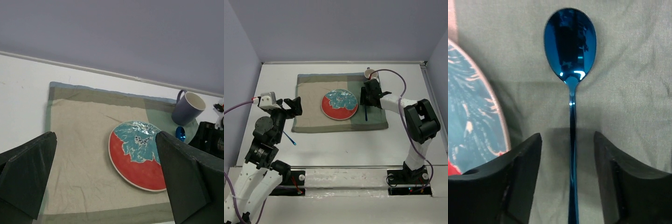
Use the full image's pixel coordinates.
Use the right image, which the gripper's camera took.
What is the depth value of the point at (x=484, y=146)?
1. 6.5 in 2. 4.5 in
1. 6.5 in
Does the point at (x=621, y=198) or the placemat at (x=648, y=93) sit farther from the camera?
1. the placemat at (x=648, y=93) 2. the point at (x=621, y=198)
1. the placemat at (x=648, y=93)
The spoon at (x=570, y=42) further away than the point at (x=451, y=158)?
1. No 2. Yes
1. No
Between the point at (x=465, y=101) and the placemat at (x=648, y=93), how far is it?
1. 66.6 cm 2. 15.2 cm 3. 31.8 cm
2. 15.2 cm
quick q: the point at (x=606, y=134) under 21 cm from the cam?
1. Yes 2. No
1. Yes
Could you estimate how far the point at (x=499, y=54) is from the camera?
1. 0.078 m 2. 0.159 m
2. 0.159 m
